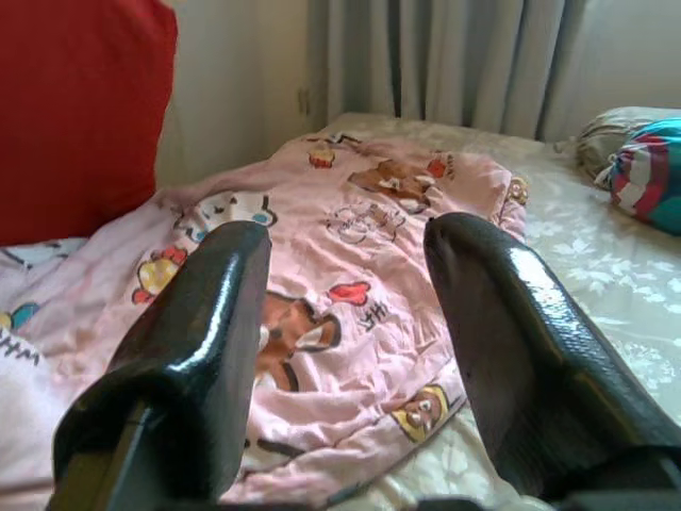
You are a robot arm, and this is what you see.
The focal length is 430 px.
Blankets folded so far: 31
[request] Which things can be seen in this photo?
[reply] A cartoon-print blanket, a bed, a cushion, curtains, bundled fabric and two gripper fingers
[request] Which object, the point at (507, 51) or the point at (101, 53), has more distance to the camera?
[reply] The point at (507, 51) is deeper.
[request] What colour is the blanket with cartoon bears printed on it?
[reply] The blanket is pink.
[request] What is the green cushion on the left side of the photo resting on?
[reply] The cushion is red, not green; it rests on the blanket.
[request] Let me know whether the blanket at (351, 267) is farther from the camera than 1 m.
[reply] No
[request] I'm wondering how far the blanket at (351, 267) is from the point at (513, 187). A rough figure will do.
[reply] Roughly 0.39 m.
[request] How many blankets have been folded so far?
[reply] 31 blankets
